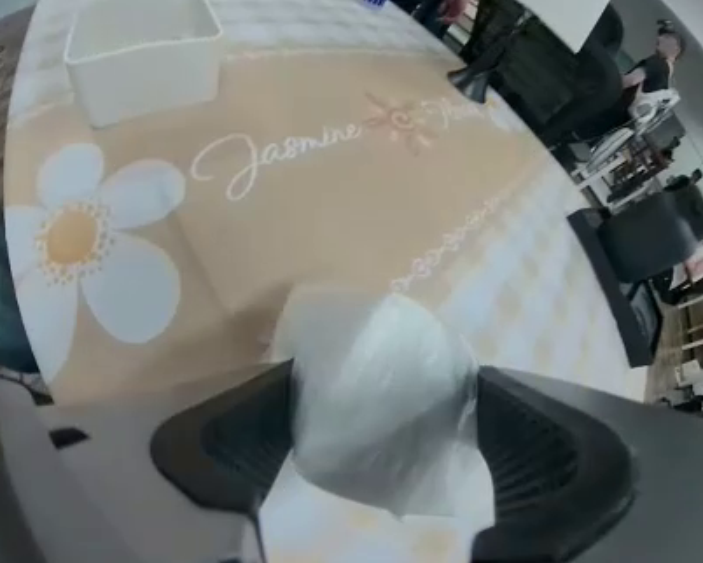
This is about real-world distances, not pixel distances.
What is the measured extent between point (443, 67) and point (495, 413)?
1.953 ft

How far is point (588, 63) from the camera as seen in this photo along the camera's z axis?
33.3 cm

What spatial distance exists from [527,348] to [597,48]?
2.245 feet

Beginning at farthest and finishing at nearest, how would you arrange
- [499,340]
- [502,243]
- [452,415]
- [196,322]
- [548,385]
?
1. [502,243]
2. [499,340]
3. [196,322]
4. [452,415]
5. [548,385]

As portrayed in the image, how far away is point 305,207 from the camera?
207 mm

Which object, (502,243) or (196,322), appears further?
(502,243)

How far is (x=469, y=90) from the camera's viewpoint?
0.383 m

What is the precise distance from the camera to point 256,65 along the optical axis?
238 millimetres

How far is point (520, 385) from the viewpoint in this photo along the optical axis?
6.7 centimetres

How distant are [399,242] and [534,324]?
18.3 cm

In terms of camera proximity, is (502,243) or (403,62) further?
(403,62)

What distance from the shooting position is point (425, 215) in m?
0.249

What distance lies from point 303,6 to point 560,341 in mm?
665

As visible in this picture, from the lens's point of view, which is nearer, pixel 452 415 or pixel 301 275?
pixel 452 415

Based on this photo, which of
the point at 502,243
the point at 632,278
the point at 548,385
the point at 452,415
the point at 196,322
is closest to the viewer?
the point at 548,385

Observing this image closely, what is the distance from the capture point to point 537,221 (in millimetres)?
327

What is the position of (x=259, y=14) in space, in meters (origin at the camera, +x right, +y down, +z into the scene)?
(-0.156, -0.389, 0.274)

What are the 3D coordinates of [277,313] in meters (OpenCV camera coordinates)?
(-0.049, 0.022, 0.175)

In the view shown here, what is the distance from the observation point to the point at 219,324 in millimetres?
161

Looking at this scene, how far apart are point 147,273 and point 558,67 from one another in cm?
86.9

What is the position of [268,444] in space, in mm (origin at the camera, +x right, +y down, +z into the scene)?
(-27, 52, 79)

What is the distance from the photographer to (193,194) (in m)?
0.177

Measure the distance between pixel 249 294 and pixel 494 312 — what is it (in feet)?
0.716
